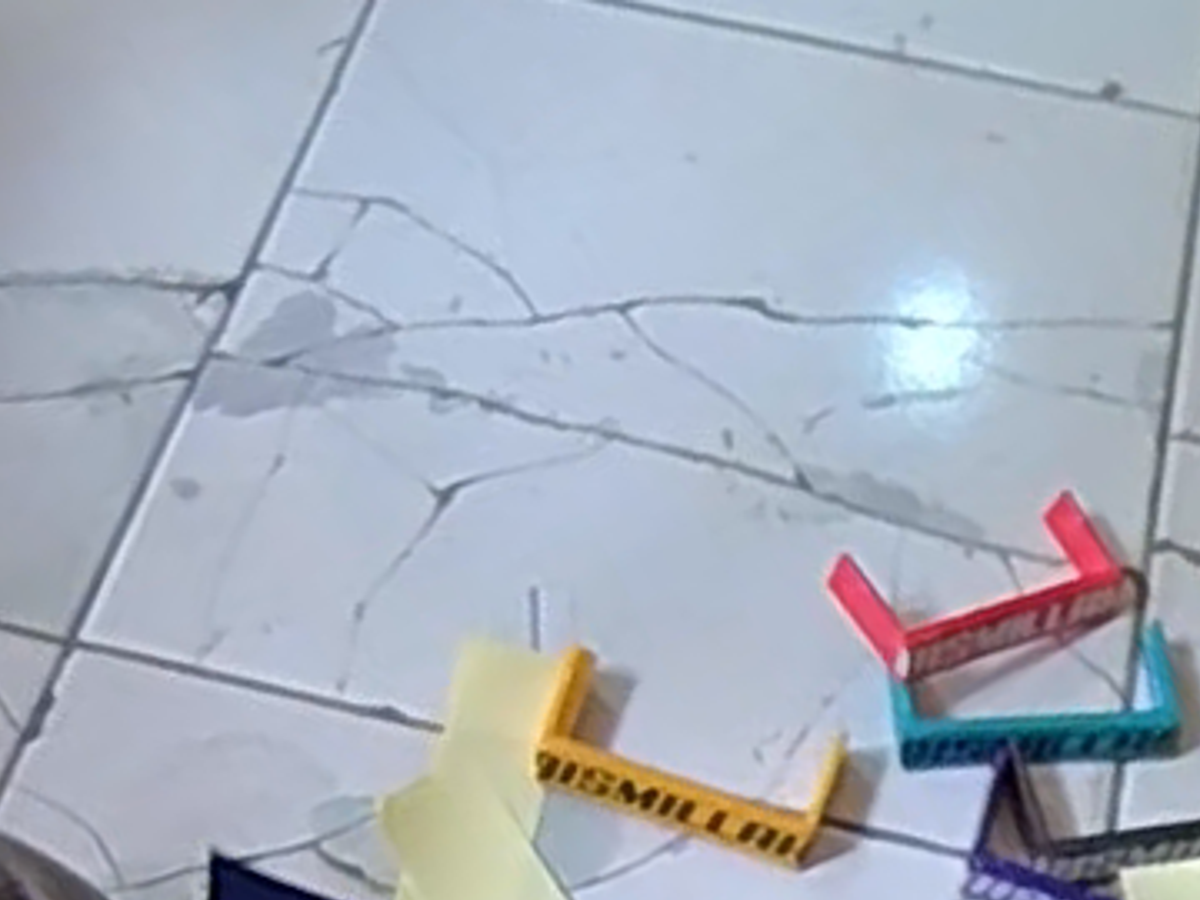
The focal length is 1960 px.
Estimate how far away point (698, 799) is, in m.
0.708
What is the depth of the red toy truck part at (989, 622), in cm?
75.8
